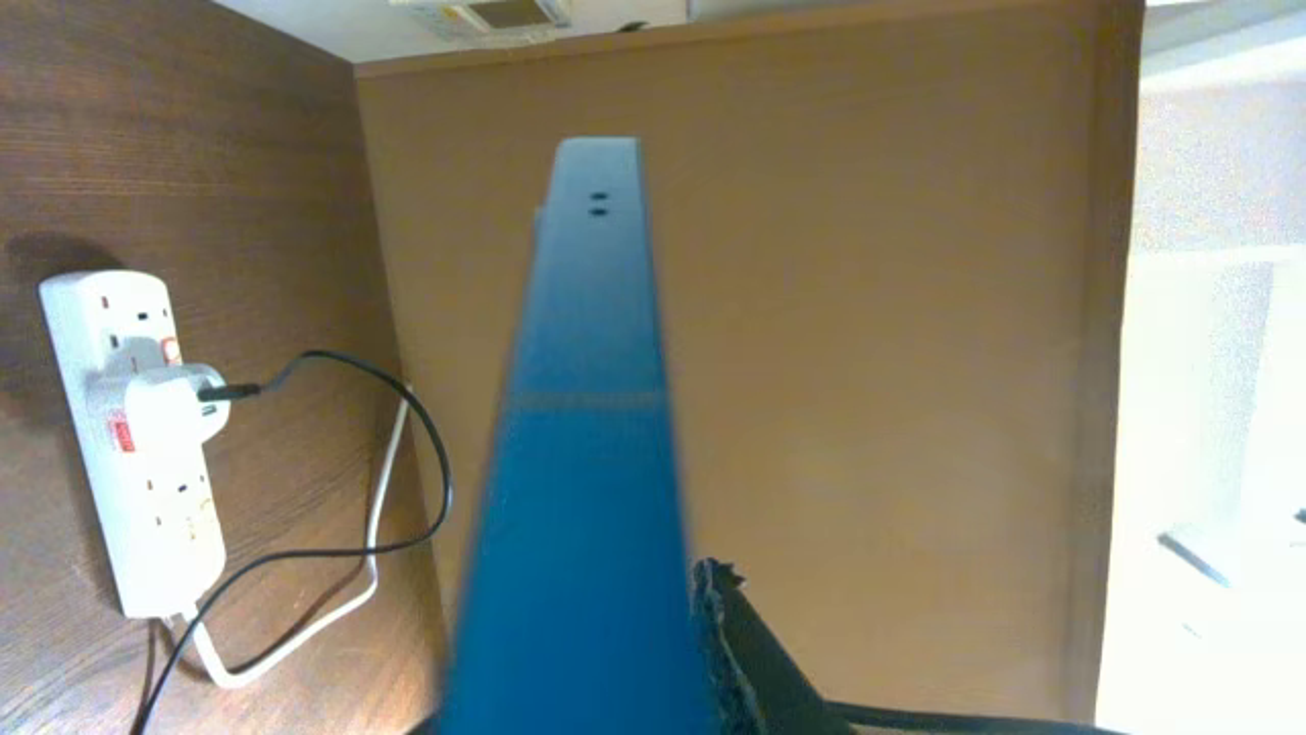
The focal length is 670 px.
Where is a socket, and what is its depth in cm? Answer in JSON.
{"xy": [129, 380], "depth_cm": 35.4}
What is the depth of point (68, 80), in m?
0.382
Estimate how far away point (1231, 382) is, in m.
2.232
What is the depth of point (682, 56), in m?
0.670
